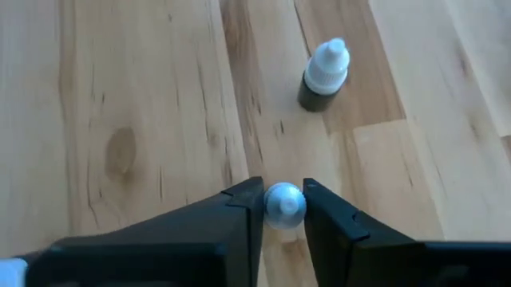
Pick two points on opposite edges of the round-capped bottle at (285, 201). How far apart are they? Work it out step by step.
Real size ≈ 1.7 cm
Opposite edges: (285, 182), (285, 229)
Size in pixels = 229 - 182 = 47 px
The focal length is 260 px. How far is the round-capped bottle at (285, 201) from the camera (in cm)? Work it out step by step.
Depth = focal length · real size / size in pixels = 260 · 1.7 / 47 = 9.4 cm
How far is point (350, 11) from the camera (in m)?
0.15
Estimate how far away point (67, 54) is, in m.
0.15
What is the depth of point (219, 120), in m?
0.14
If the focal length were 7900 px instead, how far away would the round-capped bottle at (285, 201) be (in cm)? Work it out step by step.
Depth = focal length · real size / size in pixels = 7900 · 1.7 / 47 = 285.7 cm
